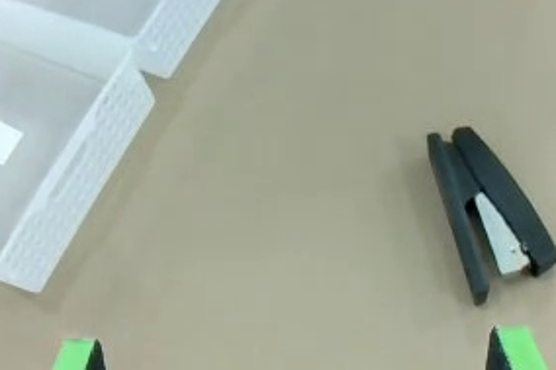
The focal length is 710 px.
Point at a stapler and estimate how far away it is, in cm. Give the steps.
Location: (478, 188)
Opposite edges: (449, 220), (523, 196)
Span in pixels = √((523 − 449)² + (220 − 196)²) = 78 px
Actual span ≈ 5.3 cm
Depth = focal length × actual span ÷ span in pixels = 710 × 5.3 ÷ 78 = 48.2 cm
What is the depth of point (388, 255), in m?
0.488
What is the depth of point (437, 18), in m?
0.566
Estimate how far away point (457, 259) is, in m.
0.474
